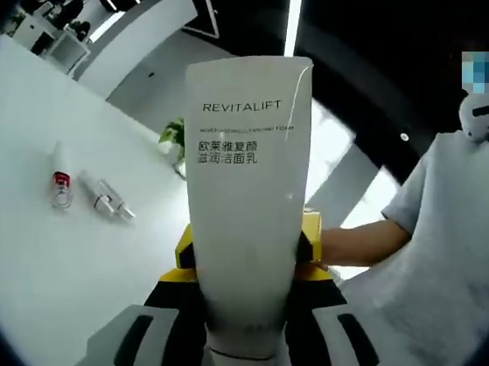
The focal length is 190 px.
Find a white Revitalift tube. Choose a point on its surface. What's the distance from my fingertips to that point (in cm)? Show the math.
Where the fingertips would meet: at (244, 252), depth ≈ 12.4 cm
White Revitalift tube: at (248, 102), depth ≈ 6.6 cm
Ahead = object depth − fingertip depth = 6.6 − 12.4 = -5.8 cm
Right of the fingertips ≈ 0.3 cm
Down from the fingertips ≈ -8.0 cm
Distance = √(ahead² + right² + down²) = √((-5.8)² + 0.3² + (-8.0)²) = 9.9 cm
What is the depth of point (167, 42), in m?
2.815
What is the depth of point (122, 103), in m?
2.644
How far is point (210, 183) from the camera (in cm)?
7.1
